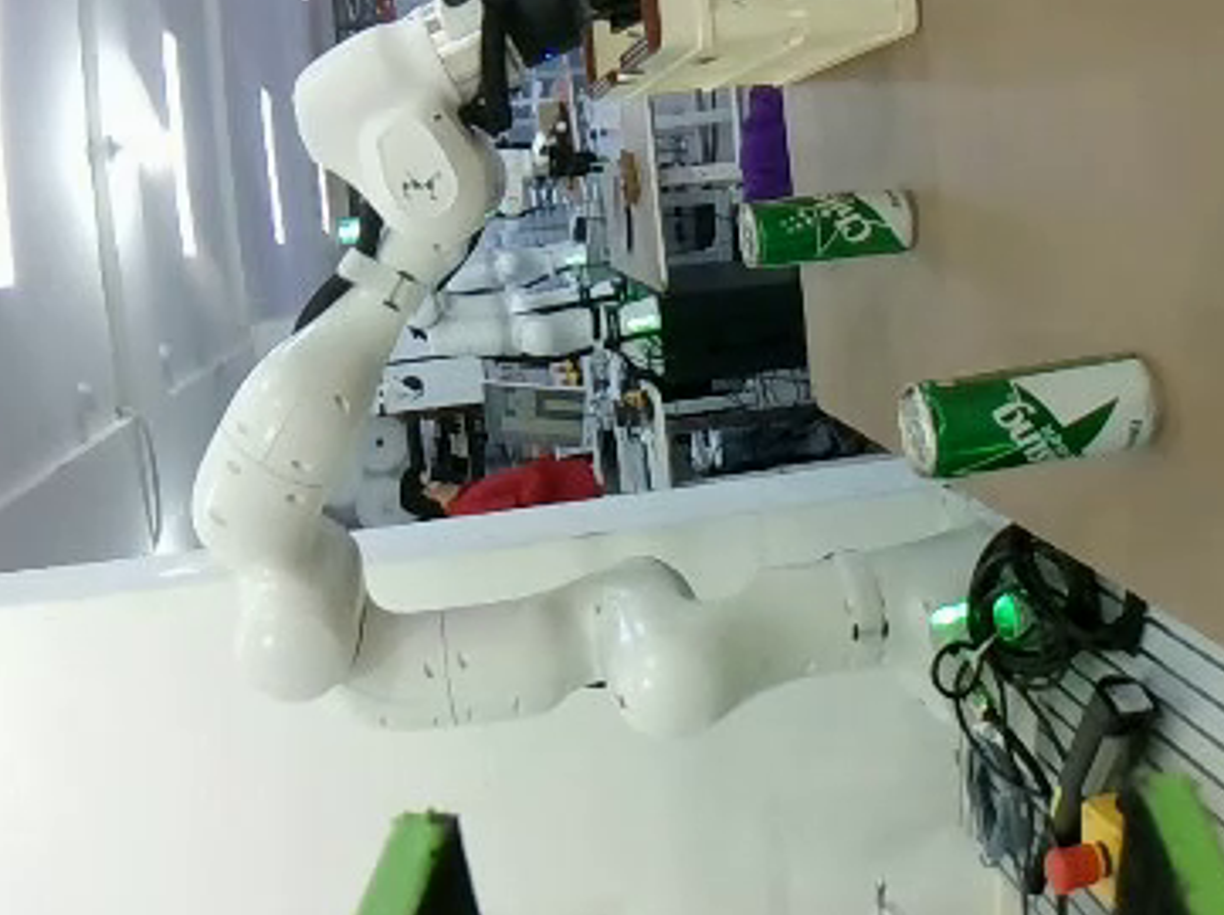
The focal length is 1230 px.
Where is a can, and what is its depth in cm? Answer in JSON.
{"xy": [1083, 408], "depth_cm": 61.9}
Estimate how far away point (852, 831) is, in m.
2.282
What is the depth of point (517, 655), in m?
1.096
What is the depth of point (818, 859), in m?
2.273
